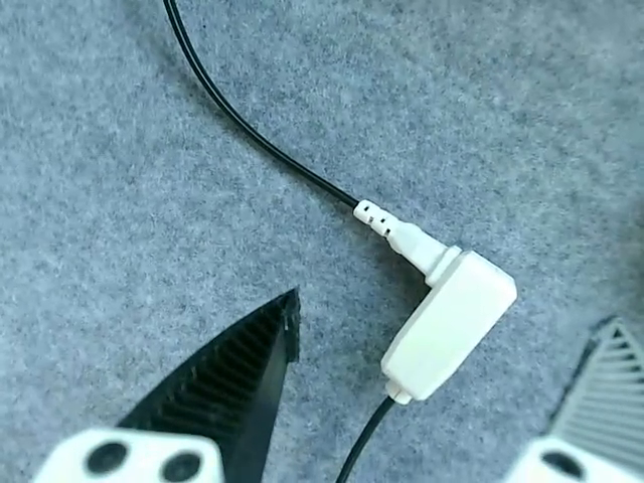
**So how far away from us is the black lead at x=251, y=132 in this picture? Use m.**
0.164

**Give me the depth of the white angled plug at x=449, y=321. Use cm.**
13.7

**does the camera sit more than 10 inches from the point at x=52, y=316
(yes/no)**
No.

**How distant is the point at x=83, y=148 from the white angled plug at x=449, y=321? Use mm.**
150

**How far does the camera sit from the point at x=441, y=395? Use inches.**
6.6

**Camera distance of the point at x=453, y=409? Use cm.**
16.7

